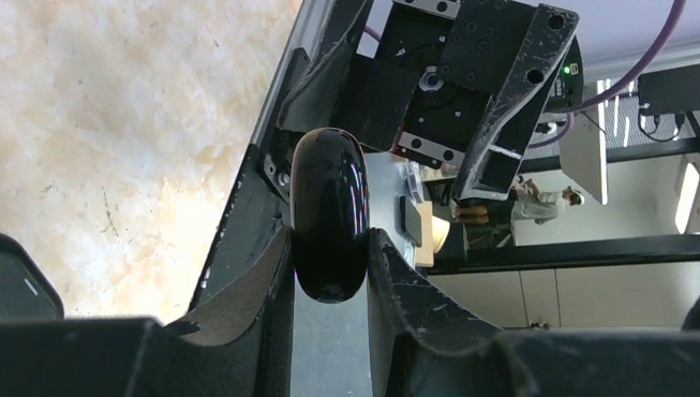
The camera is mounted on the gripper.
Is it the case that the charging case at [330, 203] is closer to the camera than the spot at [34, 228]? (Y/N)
Y
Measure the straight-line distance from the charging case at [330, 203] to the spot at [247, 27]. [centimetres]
roughly 38.7 cm
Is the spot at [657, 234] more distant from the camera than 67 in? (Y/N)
Y
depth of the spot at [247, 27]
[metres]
0.460 m or so.
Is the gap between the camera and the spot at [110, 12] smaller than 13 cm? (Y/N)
N
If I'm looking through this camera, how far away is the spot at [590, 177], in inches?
I'd say 42.9 in.
